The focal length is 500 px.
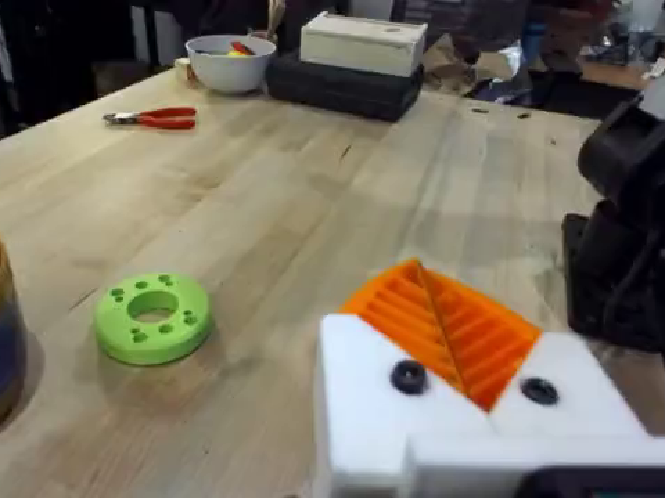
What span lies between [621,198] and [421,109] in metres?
0.51

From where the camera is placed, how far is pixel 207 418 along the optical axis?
0.33 m

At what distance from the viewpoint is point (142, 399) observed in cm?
33.2

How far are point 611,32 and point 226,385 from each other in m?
1.96

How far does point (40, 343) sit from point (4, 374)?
7.3 cm

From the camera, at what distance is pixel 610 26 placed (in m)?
1.79

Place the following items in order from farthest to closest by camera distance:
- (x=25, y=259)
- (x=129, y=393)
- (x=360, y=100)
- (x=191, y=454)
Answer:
(x=360, y=100)
(x=25, y=259)
(x=129, y=393)
(x=191, y=454)

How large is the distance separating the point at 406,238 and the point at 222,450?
29.3cm

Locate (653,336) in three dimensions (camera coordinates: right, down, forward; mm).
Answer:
(256, 71, 423)

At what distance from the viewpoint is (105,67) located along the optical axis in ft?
7.57

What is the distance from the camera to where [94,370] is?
1.142 ft

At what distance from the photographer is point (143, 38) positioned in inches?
101.65

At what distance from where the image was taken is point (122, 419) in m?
0.32

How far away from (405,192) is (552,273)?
7.39 inches

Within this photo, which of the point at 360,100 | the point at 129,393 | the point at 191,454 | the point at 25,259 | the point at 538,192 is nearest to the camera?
the point at 191,454

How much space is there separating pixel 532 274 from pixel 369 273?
6.18 inches

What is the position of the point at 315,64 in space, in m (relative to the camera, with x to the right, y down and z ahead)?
(-0.029, -0.304, 0.833)

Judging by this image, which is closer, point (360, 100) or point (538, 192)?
point (538, 192)

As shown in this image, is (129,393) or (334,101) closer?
(129,393)

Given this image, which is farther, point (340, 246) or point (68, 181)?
point (68, 181)

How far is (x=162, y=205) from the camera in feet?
1.77

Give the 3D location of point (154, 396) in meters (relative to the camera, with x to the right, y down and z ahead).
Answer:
(-0.121, 0.100, 0.335)

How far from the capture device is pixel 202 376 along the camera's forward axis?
352 millimetres
